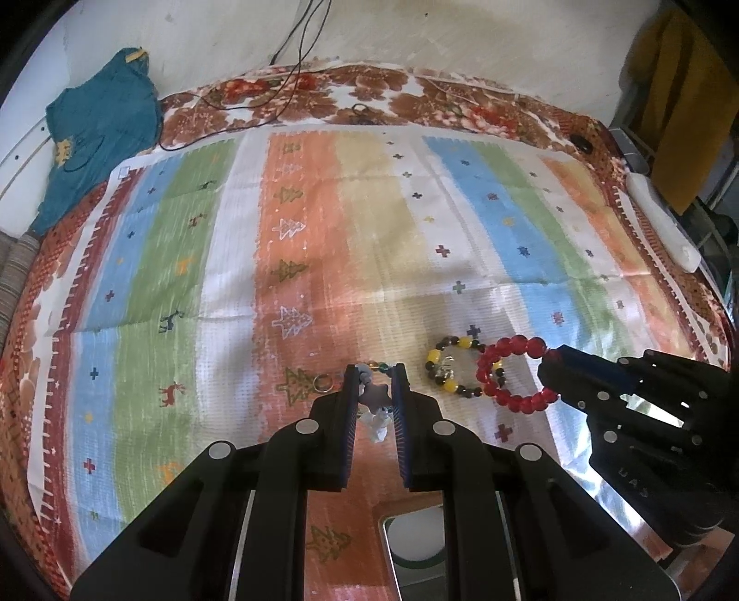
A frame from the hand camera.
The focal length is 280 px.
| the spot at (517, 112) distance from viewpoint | 635 mm |
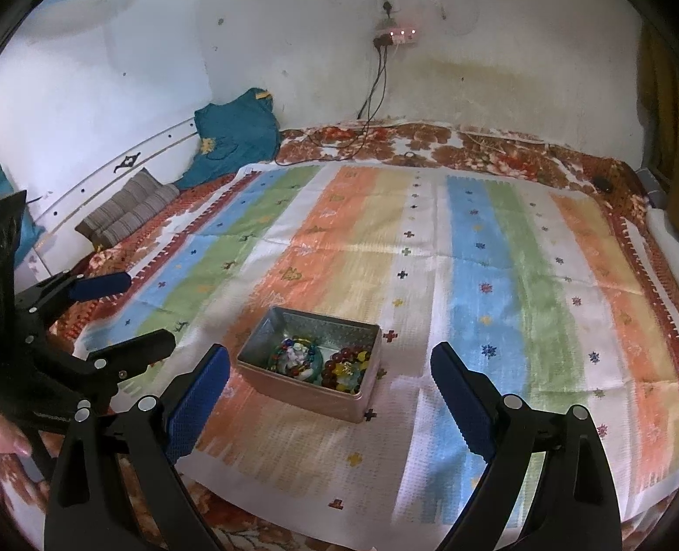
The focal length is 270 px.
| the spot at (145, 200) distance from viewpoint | 752 mm |
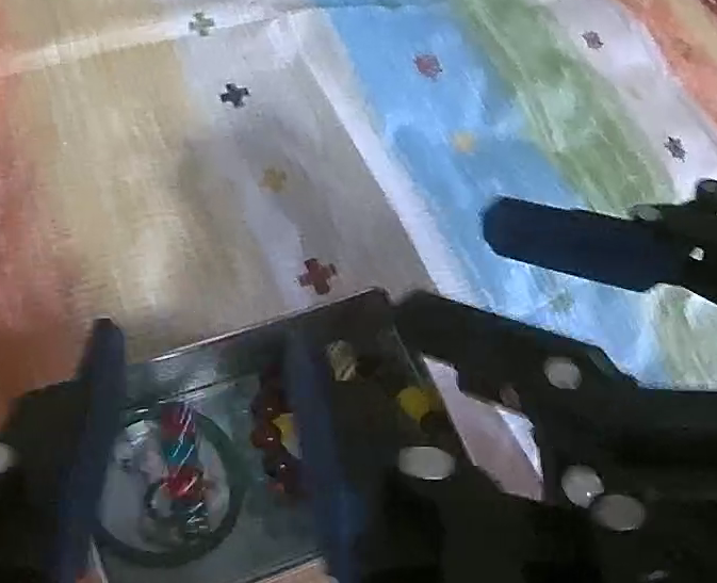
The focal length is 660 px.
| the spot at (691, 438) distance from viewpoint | 110 mm |
